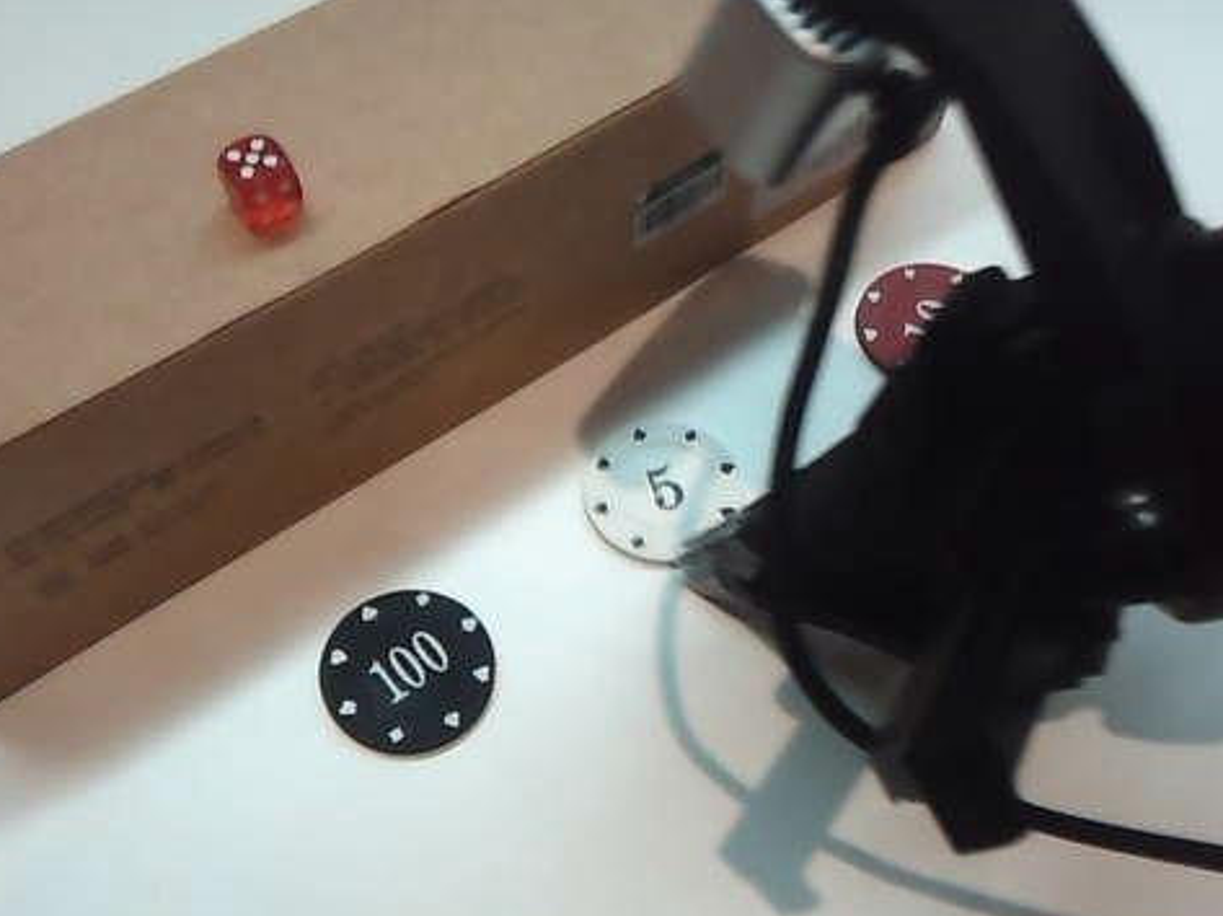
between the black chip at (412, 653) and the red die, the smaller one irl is the red die.
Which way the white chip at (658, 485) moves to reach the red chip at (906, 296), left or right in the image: right.
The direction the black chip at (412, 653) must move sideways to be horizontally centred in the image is right.
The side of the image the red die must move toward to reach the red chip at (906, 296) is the right.
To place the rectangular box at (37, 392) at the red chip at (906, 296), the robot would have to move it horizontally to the right in the image.
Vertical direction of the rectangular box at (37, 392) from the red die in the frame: down
